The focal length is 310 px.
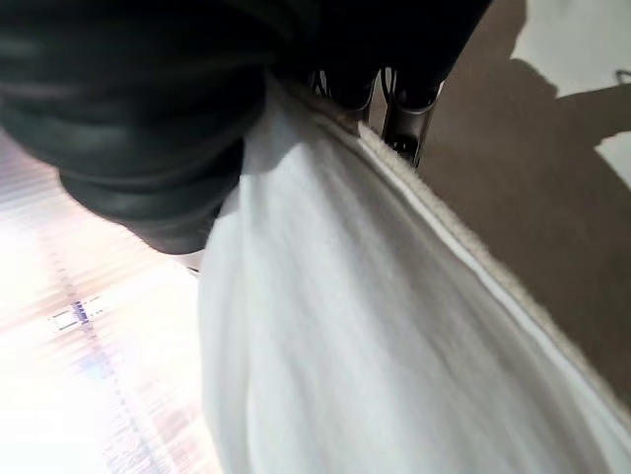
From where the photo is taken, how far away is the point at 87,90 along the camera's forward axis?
110 mm

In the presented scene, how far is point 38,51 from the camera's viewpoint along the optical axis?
99 millimetres

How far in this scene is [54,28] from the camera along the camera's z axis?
0.097m

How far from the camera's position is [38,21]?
0.320 feet

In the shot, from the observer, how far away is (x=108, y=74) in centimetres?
10.8

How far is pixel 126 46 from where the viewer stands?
0.104 m

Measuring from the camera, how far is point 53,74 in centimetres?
10.4

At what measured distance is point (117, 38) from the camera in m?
0.102

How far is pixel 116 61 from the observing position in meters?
0.106
